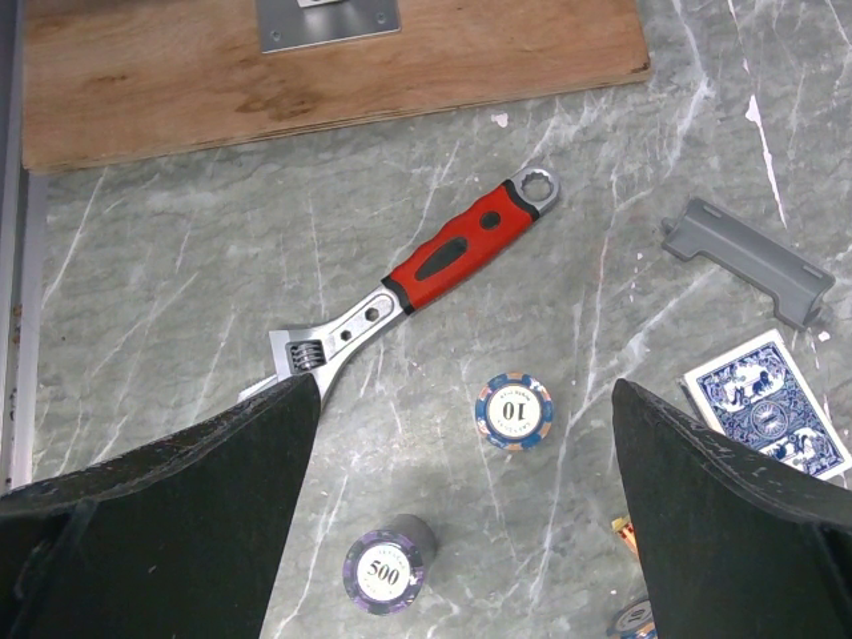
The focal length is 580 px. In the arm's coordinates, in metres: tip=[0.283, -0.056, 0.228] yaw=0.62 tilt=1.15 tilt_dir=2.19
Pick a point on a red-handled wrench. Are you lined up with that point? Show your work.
Red-handled wrench: at (312, 349)
Going straight down, the gripper lands at: (477, 440)
Offset right in the picture ≈ -0.105 m
Offset up in the picture ≈ 0.054 m
Picture right, in the arm's axes = (cos(yaw), sin(yaw)) = (cos(0.62), sin(0.62)) = (0.814, 0.581)
Picture up, in the arm's axes = (-sin(yaw), cos(yaw)) = (-0.581, 0.814)
Move = offset right × picture right + offset up × picture up = -0.105 × (0.814, 0.581) + 0.054 × (-0.581, 0.814) = (-0.117, -0.017) m
Target = tip + move = (0.283, -0.056) + (-0.117, -0.017) = (0.166, -0.073) m
Distance to move = √((-0.117)² + (-0.017)²) = 0.118 m
Lined up (within 0.02 m)? 0.118 ≥ 0.02, so no
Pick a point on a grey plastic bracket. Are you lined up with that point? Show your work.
Grey plastic bracket: at (712, 233)
Going straight down, the gripper lands at: (477, 440)
Offset right in the picture ≈ 0.152 m
Offset up in the picture ≈ 0.134 m
Picture right, in the arm's axes = (cos(yaw), sin(yaw)) = (cos(0.62), sin(0.62)) = (0.814, 0.581)
Picture up, in the arm's axes = (-sin(yaw), cos(yaw)) = (-0.581, 0.814)
Move = offset right × picture right + offset up × picture up = 0.152 × (0.814, 0.581) + 0.134 × (-0.581, 0.814) = (0.046, 0.197) m
Target = tip + move = (0.283, -0.056) + (0.046, 0.197) = (0.329, 0.141) m
Distance to move = √(0.046² + 0.197²) = 0.202 m
Lined up (within 0.02 m)? 0.202 ≥ 0.02, so no
